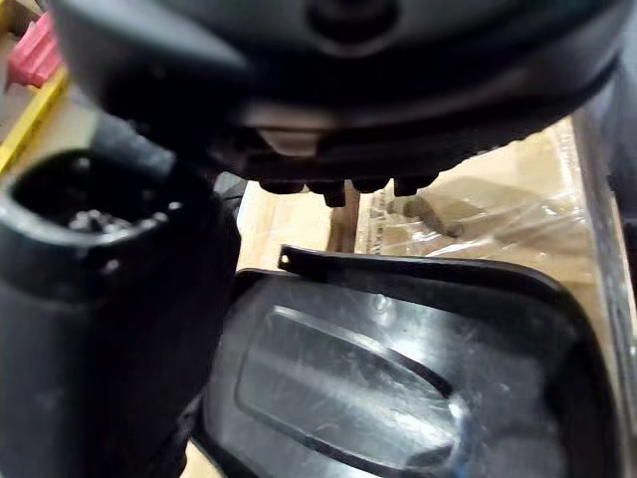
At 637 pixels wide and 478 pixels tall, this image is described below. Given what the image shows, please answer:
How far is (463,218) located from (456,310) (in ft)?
0.155

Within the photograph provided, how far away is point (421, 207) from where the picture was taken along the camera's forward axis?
0.502 ft

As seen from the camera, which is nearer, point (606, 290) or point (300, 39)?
point (300, 39)

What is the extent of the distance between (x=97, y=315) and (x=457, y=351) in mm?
106

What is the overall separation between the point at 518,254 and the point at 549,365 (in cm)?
4.5

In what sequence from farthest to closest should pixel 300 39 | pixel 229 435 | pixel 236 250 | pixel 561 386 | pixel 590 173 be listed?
1. pixel 229 435
2. pixel 590 173
3. pixel 561 386
4. pixel 236 250
5. pixel 300 39

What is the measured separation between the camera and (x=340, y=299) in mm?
144

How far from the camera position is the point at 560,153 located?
0.124 meters

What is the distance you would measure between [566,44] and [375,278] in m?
0.105

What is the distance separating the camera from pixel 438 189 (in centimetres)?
15.1

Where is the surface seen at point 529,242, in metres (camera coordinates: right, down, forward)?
(0.080, -0.001, 0.119)

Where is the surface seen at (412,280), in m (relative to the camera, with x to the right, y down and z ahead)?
(0.036, 0.015, 0.126)

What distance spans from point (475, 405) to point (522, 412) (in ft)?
0.043

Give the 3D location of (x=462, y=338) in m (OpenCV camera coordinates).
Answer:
(0.049, 0.033, 0.108)

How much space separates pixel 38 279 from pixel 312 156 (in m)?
0.047

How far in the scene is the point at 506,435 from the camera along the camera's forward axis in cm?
9.1

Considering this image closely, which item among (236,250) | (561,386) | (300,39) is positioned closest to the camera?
(300,39)

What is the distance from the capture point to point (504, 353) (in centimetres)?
9.9

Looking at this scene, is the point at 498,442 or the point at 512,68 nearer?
the point at 512,68

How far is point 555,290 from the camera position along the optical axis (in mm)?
95

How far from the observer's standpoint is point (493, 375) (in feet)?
0.323

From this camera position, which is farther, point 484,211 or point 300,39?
point 484,211

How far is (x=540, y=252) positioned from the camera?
11.5cm
